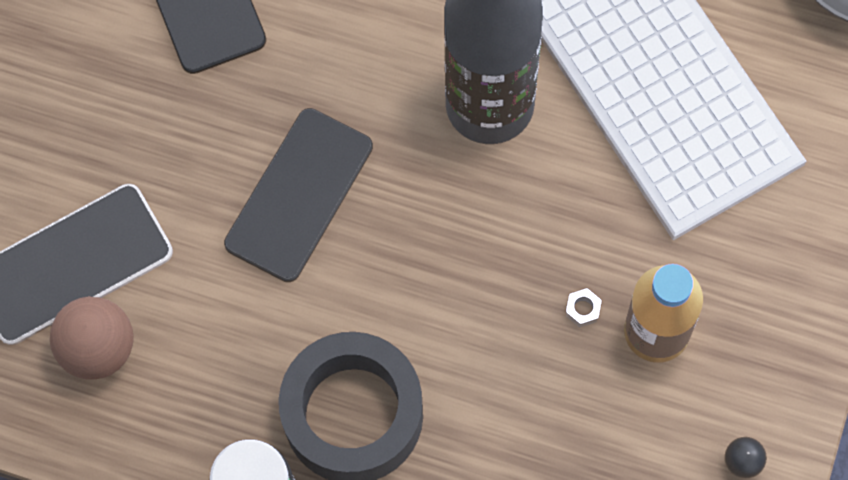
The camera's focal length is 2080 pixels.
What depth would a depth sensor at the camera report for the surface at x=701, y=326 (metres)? 1.70 m.
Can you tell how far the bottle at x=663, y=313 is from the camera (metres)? 1.59 m.
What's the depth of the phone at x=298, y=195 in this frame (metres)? 1.74 m.
